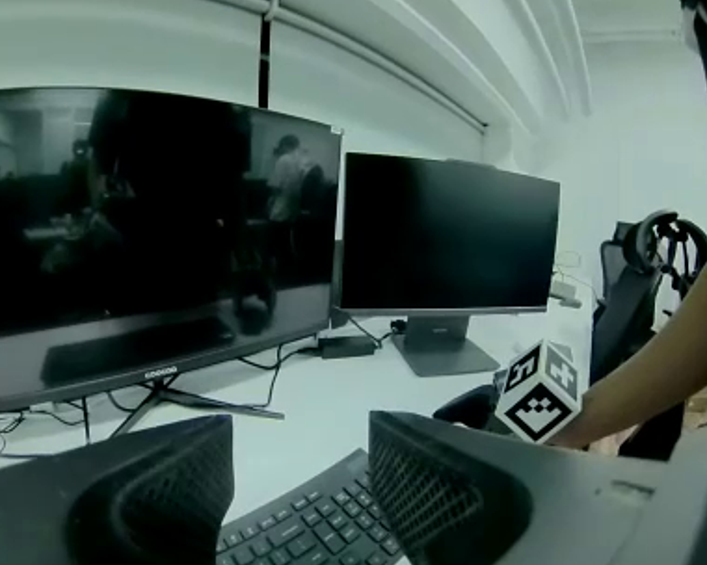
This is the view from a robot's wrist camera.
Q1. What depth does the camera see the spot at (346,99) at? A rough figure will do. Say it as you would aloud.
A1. Ninety-eight centimetres.

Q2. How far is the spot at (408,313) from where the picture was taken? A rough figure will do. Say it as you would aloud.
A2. Sixty centimetres.

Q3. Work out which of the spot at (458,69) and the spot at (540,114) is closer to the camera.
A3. The spot at (458,69).

